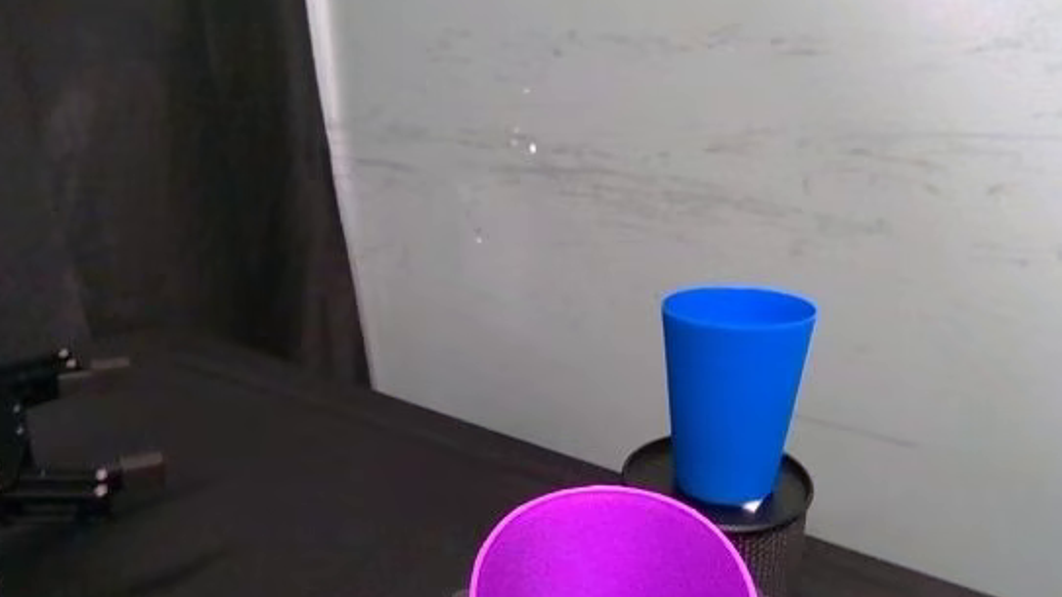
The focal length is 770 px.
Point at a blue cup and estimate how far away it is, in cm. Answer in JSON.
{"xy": [736, 339], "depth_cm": 29.5}
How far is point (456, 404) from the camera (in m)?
1.07
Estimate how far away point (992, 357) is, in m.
0.63
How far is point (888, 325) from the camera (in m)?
0.67
